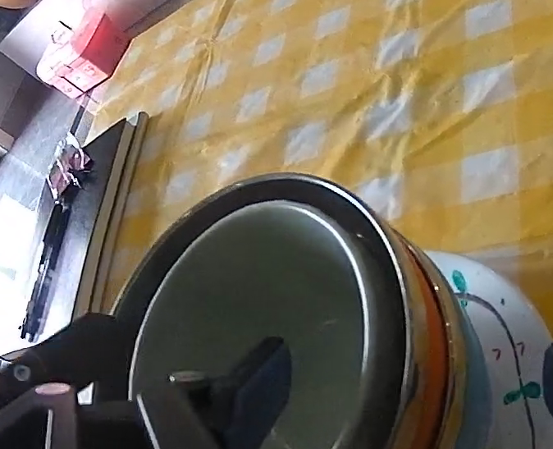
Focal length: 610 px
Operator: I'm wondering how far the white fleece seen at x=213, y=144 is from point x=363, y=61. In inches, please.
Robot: No white fleece in view.
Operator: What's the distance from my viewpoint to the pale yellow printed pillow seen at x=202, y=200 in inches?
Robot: Not in view.
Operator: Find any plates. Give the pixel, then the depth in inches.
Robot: x=510, y=334, 8.4 inches
